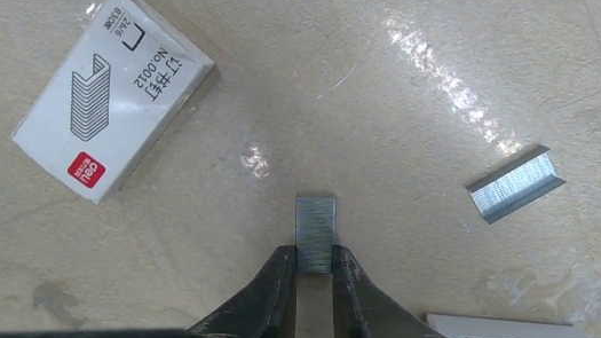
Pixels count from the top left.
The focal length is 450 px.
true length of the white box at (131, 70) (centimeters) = 5.5
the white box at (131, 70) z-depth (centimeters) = 12.2
